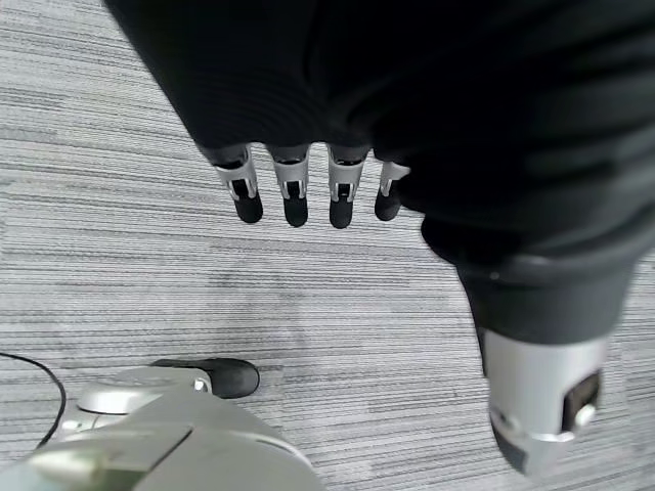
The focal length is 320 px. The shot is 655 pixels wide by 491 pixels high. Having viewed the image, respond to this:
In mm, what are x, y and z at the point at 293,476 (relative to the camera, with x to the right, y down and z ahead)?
(-19, 98, 148)

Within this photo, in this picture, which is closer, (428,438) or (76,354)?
(76,354)

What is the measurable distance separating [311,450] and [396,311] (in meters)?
0.325

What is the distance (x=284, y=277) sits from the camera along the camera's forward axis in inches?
24.75

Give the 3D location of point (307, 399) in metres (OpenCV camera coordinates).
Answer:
(-0.052, 0.262, 0.617)

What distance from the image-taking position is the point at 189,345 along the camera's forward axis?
0.558 meters

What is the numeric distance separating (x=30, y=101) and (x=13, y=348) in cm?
40.8

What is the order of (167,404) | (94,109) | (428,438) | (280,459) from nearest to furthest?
(280,459) < (167,404) < (94,109) < (428,438)

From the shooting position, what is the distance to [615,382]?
880mm

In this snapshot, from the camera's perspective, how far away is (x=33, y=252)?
507 mm

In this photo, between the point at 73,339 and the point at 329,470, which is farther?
the point at 329,470

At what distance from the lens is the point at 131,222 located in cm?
55.5

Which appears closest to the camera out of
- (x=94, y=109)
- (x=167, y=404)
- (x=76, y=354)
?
(x=167, y=404)

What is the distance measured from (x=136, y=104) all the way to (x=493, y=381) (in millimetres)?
719

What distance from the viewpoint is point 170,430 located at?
0.176 m

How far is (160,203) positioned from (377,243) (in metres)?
0.438

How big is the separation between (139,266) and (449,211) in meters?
0.607

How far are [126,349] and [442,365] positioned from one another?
627 mm

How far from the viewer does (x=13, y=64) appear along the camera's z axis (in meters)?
0.530

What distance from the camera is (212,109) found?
7.8 centimetres

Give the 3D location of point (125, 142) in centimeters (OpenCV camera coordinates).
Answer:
(-37.2, -21.7, 56.9)

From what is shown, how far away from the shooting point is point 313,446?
0.611 meters

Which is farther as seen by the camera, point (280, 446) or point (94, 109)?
point (94, 109)
